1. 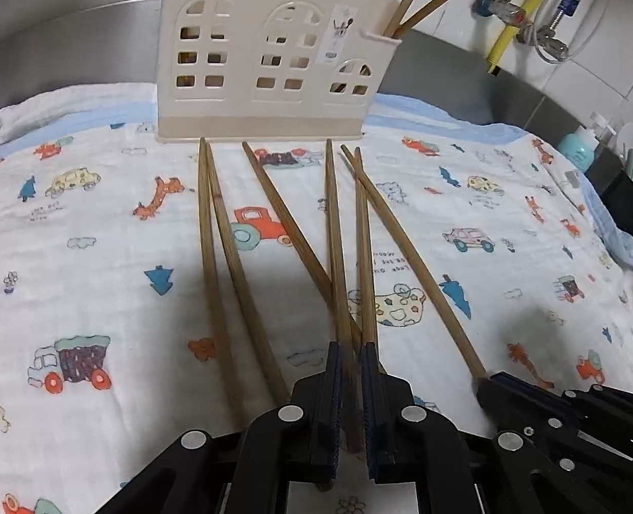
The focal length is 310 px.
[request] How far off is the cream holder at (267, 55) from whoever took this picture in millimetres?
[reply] 192
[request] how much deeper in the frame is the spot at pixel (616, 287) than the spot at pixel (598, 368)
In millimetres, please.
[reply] 91
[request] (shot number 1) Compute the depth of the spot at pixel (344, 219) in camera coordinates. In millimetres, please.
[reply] 208
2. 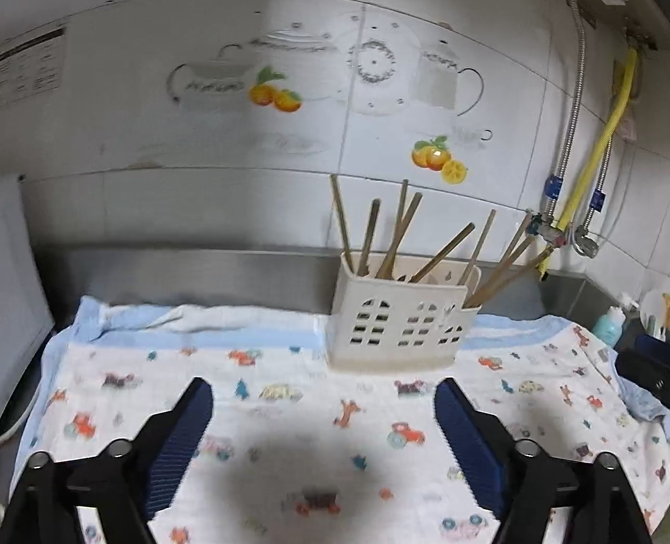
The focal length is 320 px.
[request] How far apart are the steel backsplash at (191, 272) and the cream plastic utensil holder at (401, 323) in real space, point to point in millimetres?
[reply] 285
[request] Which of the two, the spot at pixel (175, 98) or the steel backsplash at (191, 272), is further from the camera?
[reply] steel backsplash at (191, 272)
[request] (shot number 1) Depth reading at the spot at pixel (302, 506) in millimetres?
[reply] 98
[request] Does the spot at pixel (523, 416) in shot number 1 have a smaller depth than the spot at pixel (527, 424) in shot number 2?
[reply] yes
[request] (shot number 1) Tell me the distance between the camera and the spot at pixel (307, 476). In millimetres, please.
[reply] 64
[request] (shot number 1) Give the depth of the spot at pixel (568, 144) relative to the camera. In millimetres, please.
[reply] 376
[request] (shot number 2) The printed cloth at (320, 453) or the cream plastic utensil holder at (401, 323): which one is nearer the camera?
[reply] printed cloth
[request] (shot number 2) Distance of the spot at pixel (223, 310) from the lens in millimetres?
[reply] 422
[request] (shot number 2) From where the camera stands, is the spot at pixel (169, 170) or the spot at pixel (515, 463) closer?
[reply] spot at pixel (515, 463)
